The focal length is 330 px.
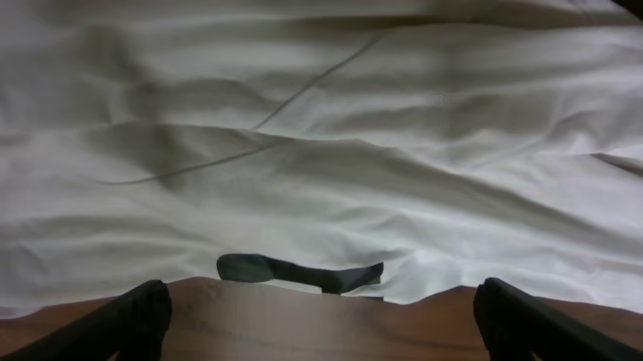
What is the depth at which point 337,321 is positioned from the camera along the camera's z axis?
211 millimetres

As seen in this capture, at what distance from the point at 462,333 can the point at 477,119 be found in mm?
196

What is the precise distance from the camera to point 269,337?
0.693ft

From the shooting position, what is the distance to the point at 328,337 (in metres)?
0.218

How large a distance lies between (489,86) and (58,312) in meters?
0.236

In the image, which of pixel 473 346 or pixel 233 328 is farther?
pixel 473 346

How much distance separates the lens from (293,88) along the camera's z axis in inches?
3.69

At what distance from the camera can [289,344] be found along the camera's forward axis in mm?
217

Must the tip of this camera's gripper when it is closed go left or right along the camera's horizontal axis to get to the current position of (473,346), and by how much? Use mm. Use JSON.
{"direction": "right", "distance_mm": 113}

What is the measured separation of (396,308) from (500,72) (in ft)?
0.537

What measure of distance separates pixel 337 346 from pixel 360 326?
0.024 m

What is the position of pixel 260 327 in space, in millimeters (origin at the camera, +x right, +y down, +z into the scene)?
(-40, 93, 205)

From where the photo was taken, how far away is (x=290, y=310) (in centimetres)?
20.1

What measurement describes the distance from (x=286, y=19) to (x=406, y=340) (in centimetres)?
22.1

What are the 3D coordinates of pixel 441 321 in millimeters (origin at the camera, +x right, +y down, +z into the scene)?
(81, 97, 223)

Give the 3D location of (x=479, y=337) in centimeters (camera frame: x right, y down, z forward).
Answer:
(11.4, 11.5, 23.7)

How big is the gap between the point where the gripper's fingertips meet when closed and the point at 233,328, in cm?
13.5

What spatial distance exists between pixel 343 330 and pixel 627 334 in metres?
0.231

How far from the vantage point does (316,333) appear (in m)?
0.214

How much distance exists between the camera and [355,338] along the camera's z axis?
22.1 centimetres

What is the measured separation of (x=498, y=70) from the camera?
9.3 cm
